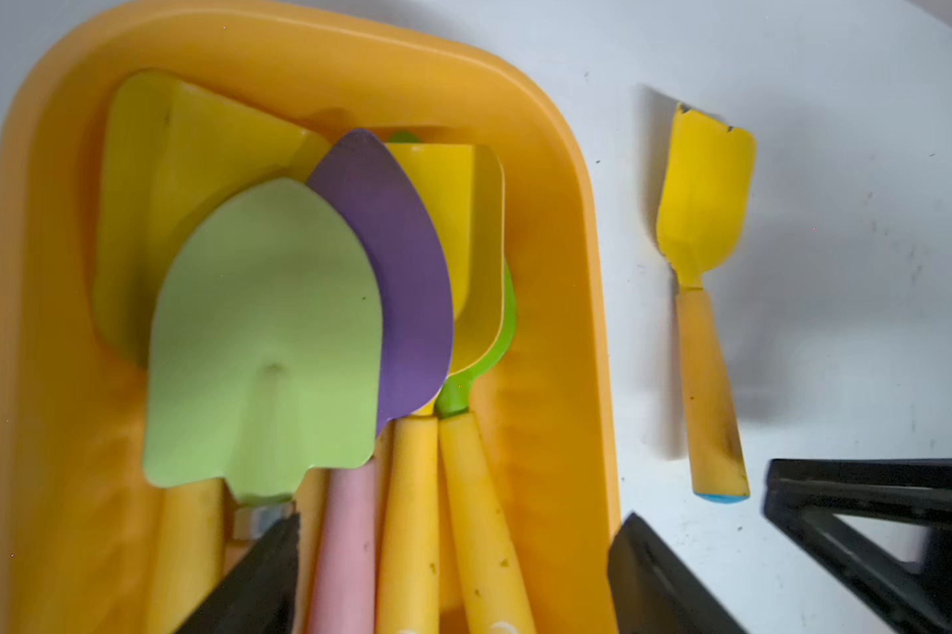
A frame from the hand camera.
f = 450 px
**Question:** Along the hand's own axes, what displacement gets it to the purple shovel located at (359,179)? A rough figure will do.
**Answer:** 4 cm left / 5 cm up / 9 cm forward.

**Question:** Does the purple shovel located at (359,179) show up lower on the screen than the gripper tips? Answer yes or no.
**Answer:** No.

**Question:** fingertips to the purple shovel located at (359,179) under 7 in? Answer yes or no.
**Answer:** Yes.

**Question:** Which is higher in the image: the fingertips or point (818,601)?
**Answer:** The fingertips.

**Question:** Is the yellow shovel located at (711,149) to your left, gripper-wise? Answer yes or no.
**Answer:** No.

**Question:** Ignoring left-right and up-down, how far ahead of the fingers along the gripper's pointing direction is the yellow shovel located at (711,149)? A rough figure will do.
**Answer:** 20 cm.

